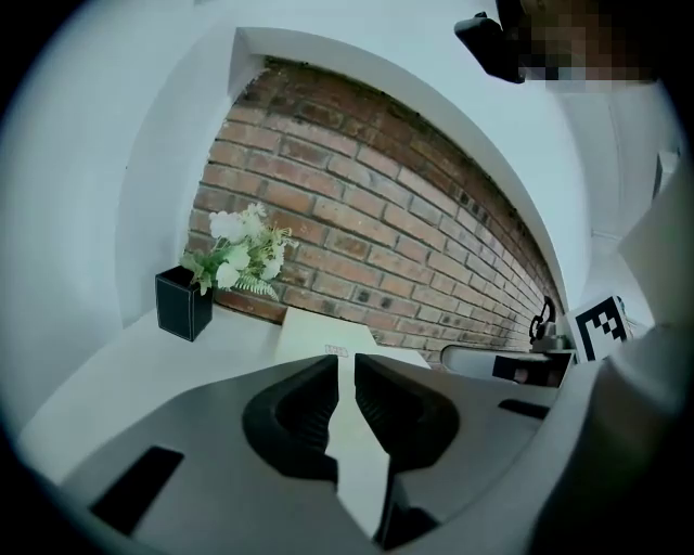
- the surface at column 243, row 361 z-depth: 277mm.
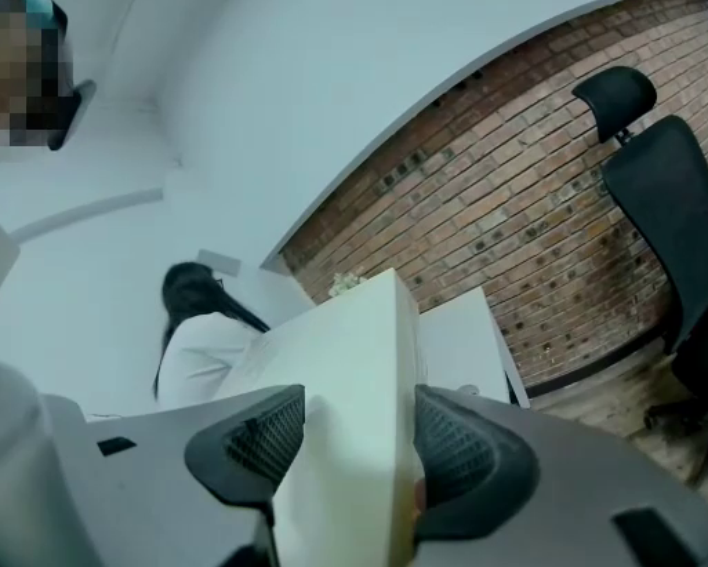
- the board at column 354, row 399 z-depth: 113mm.
